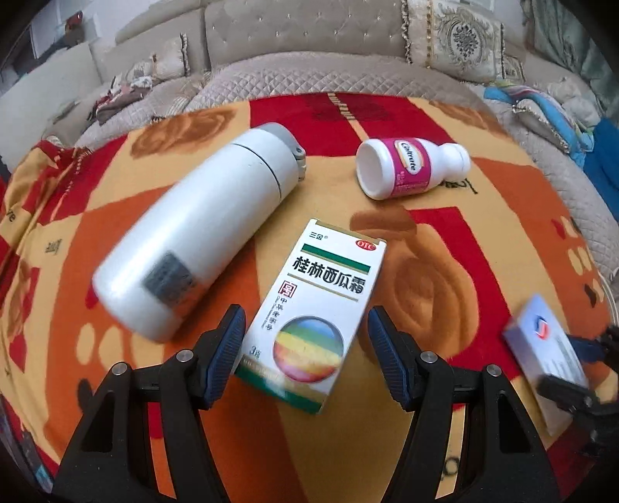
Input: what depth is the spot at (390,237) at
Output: approx. 17.0cm
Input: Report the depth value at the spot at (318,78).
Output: approx. 70.3cm
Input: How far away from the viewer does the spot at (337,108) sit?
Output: approx. 28.6cm
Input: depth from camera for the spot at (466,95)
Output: approx. 68.9cm
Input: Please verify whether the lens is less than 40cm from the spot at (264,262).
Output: yep
